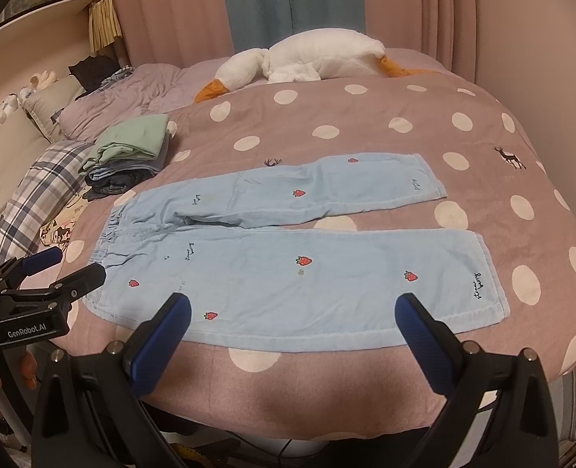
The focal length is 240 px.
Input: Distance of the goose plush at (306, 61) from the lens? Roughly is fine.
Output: approx. 67 cm
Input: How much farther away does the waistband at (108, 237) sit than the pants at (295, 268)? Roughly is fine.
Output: approx. 9 cm
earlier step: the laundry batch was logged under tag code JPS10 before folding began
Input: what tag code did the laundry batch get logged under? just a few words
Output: tag code JPS10
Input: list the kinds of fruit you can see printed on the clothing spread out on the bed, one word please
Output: strawberries
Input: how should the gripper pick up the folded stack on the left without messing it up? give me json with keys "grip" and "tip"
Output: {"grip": "slide one finger under the bottom layer and close gently on top", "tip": "keep it level and move slowly so the layers don't slip"}
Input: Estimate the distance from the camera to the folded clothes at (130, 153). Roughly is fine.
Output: approx. 48 cm
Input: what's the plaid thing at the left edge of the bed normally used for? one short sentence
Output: it looks like a cushion, used for resting or leaning on.
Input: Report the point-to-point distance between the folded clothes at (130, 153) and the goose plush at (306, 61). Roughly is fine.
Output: approx. 62 cm
